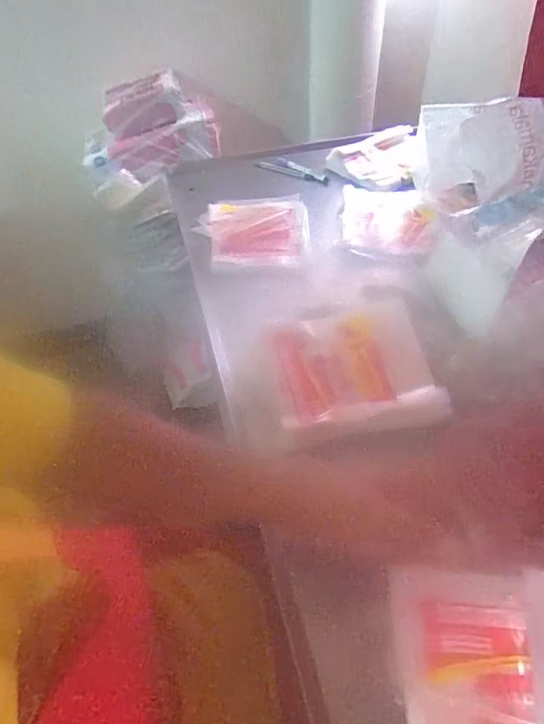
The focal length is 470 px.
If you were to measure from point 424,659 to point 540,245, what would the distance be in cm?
50.3

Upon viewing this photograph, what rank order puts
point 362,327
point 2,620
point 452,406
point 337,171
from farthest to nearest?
point 337,171 > point 362,327 > point 452,406 > point 2,620

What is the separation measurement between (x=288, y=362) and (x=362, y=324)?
99 mm

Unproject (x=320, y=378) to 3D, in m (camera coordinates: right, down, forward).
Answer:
(0.056, 0.019, 0.540)

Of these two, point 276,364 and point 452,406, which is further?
point 276,364

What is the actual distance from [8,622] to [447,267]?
23.62 inches

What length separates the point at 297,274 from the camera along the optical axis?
28.82 inches

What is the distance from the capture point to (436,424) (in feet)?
1.60

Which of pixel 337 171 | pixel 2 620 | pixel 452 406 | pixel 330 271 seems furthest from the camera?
pixel 337 171

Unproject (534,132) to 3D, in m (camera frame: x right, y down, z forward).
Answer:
(0.382, -0.334, 0.682)

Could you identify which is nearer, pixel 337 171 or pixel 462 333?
pixel 462 333

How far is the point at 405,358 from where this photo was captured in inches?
21.06

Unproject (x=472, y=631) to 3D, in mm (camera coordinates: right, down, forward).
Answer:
(129, 173, 301)

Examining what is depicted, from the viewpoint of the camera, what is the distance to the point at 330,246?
0.74 meters

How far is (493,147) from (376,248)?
8.66 inches

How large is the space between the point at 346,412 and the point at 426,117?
20.66 inches

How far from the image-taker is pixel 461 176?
0.75 metres

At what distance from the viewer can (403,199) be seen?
826 mm

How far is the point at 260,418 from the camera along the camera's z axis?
0.52 m

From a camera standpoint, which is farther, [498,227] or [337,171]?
[337,171]

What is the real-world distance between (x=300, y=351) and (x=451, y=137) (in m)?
0.43

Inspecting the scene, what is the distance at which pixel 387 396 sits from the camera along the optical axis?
0.52 metres

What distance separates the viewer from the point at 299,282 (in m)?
0.73
